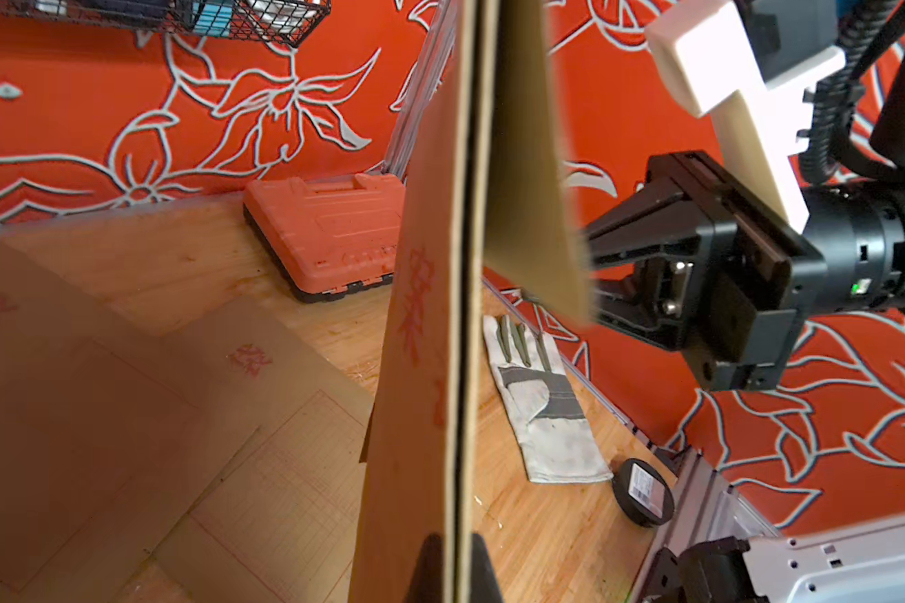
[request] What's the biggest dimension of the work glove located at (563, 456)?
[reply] 24.8 centimetres.
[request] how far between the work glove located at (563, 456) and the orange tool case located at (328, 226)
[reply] 42.8 centimetres.
